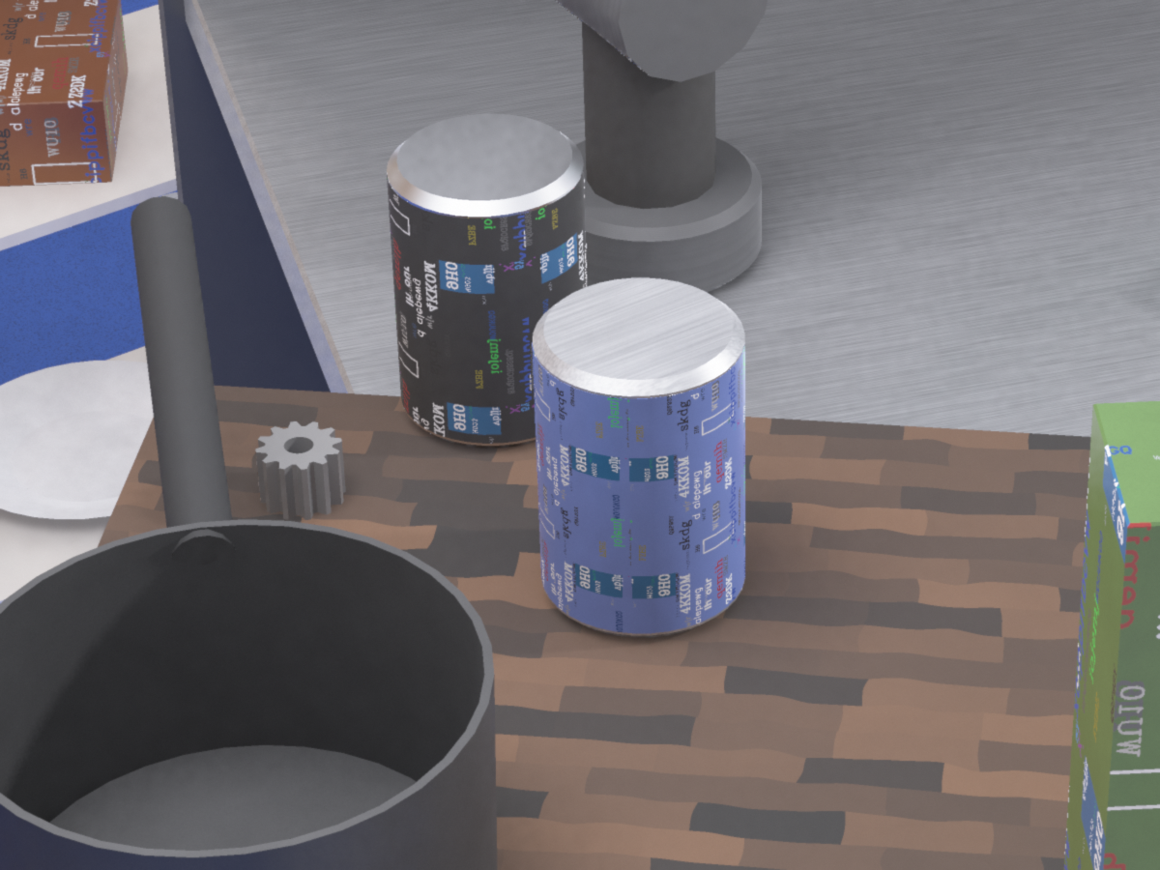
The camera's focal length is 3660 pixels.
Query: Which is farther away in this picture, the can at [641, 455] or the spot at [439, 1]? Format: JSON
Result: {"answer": "spot at [439, 1]"}
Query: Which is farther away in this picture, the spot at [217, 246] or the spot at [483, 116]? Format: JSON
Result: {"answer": "spot at [217, 246]"}
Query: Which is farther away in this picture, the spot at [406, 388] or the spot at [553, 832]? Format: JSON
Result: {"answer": "spot at [406, 388]"}
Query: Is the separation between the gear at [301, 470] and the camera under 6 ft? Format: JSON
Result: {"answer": true}
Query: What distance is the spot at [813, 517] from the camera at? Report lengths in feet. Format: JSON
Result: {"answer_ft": 4.5}
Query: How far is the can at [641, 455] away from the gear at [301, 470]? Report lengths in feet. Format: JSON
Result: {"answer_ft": 0.5}
